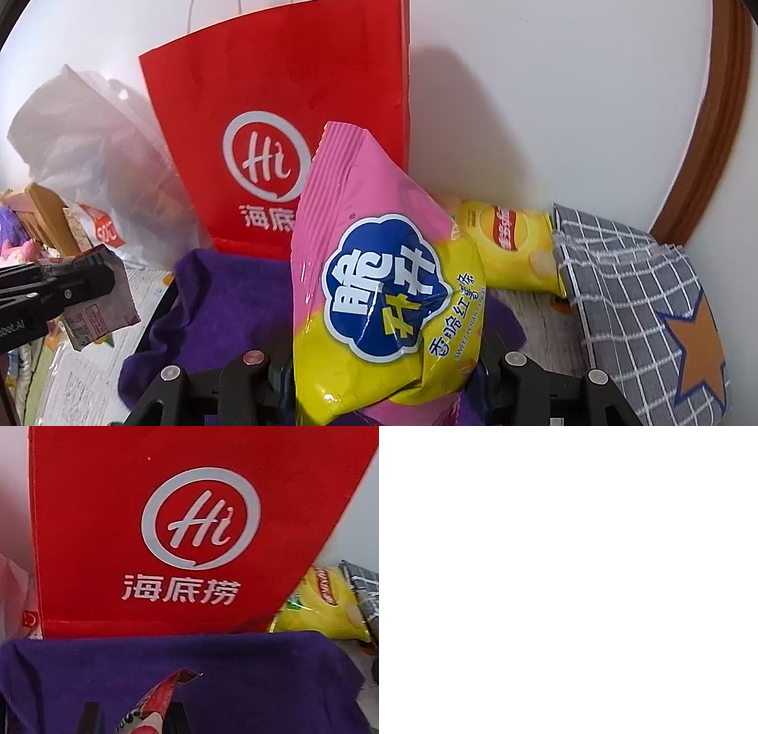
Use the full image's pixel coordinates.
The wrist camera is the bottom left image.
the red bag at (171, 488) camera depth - 20.9 centimetres
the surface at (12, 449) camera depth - 26.0 centimetres
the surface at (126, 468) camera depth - 19.1 centimetres
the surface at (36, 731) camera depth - 22.5 centimetres
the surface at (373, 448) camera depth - 21.0 centimetres
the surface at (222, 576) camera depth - 27.1 centimetres
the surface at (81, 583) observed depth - 24.4 centimetres
